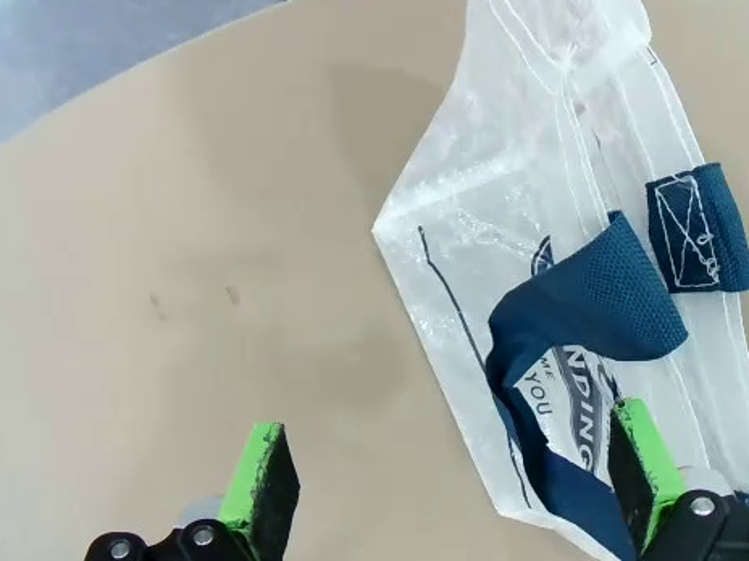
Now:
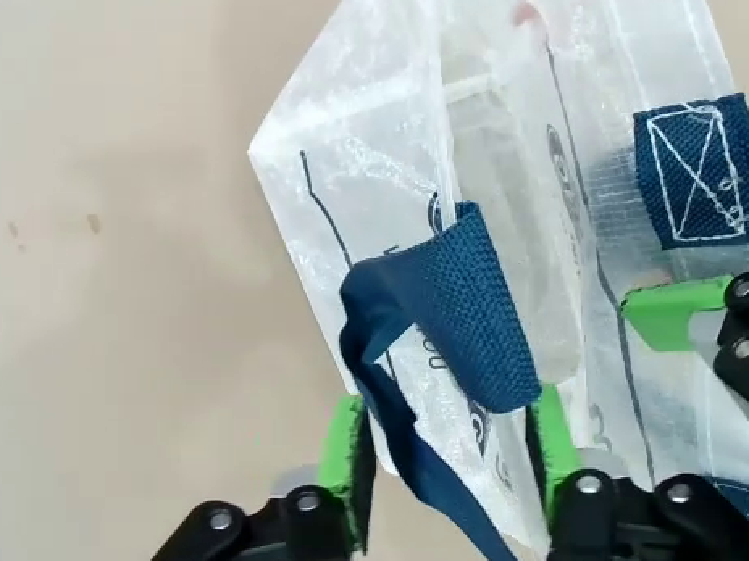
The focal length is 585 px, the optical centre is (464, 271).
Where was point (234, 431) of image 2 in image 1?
[359, 479]
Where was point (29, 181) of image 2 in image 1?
[169, 257]
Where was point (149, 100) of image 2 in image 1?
[277, 187]
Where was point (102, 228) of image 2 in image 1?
[238, 299]
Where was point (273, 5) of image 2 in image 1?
[381, 102]
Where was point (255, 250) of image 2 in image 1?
[378, 317]
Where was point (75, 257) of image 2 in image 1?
[212, 324]
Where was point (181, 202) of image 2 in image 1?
[310, 276]
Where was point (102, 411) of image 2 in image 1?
[235, 462]
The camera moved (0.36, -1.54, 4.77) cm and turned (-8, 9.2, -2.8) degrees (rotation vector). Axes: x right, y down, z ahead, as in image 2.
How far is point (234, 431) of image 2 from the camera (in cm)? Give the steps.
In image 1: (359, 479)
Lens distortion: too large to triangulate
Estimated depth ≈ 35.5 cm
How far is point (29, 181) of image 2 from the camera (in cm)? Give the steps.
In image 1: (169, 257)
Lens distortion: too large to triangulate
Estimated depth ≈ 28.9 cm
